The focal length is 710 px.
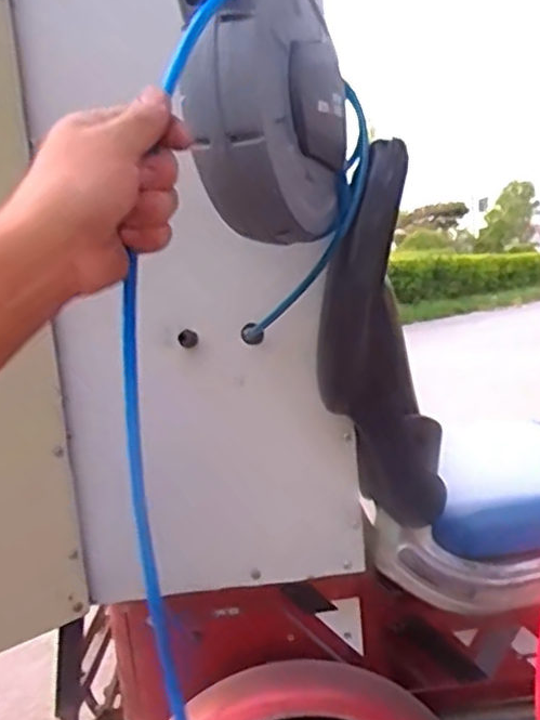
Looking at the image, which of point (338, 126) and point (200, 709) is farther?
point (200, 709)

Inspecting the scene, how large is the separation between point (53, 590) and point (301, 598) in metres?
0.284

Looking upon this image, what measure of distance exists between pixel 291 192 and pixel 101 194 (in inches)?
7.84

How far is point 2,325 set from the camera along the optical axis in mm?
367

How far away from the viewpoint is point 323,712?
741 mm

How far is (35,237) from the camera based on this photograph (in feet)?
1.193

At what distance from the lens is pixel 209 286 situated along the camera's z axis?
72.4 centimetres

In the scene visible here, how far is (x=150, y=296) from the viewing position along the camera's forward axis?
0.727 meters

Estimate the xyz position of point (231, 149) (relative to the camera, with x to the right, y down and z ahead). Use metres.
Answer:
(-0.025, -0.145, 0.506)

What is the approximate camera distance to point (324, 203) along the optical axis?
595 millimetres

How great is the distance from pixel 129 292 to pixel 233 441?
345mm

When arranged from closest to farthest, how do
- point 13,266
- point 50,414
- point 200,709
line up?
point 13,266 → point 50,414 → point 200,709

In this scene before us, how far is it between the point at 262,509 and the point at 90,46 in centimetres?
53.3

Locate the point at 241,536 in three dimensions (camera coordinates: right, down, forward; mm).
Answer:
(-28, 190, 762)

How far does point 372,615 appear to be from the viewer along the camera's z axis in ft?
2.770

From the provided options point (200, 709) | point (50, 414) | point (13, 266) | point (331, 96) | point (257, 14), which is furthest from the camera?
point (200, 709)

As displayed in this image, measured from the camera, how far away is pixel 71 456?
74.4 cm

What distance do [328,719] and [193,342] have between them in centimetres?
42.6

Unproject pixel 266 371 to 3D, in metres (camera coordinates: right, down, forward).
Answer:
(-0.001, 0.013, 0.741)

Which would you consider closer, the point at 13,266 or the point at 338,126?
the point at 13,266

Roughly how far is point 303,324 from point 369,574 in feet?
1.070

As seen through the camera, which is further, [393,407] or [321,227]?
[393,407]

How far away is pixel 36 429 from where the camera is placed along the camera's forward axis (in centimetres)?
69.0
